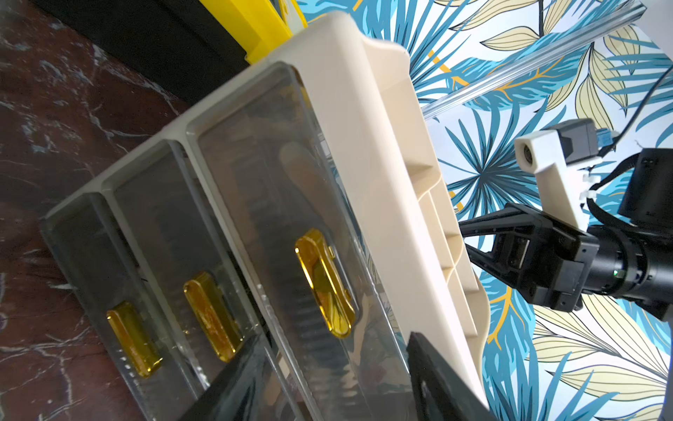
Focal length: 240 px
Prompt: Tell me the end-effector-frame translation to the small gold handle at column 138, row 348. In millimeters, please. Return JSON. Use signs: + is right and up and forward.
Response: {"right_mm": -128, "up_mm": -57, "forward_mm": 36}

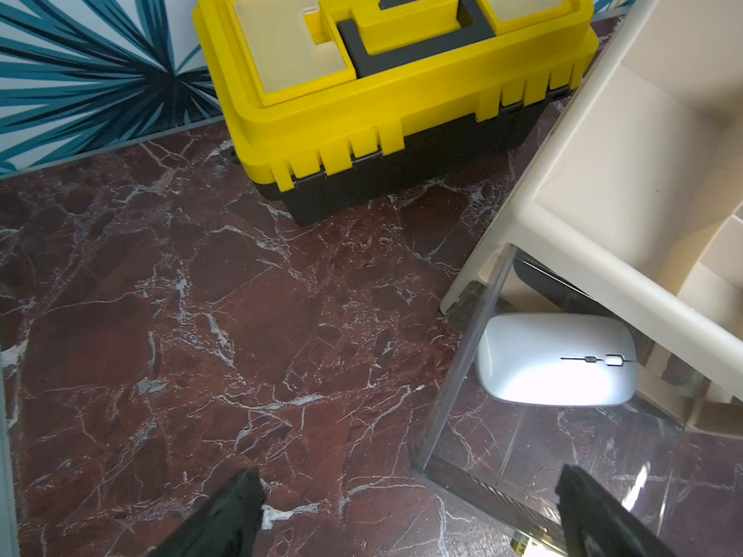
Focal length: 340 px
Prompt: Tell me the end-effector-frame translation to the beige organiser at column 722, row 67. In millimeters, please. Return JSON. Positive means right and up and forward.
Response: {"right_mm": 196, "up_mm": 108, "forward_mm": 186}

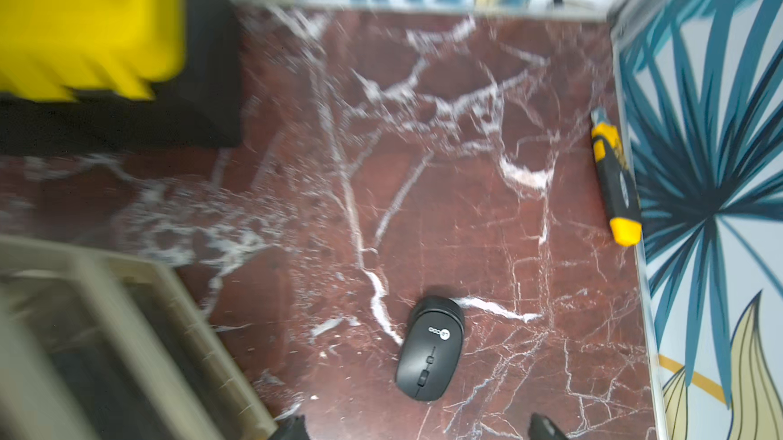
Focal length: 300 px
Prompt: Tell me the end-effector-frame translation to the yellow-and-black utility knife. In millimeters, please. Return JSON. Use signs: + is right and up and forward.
Response: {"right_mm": 226, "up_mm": 17, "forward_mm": 289}

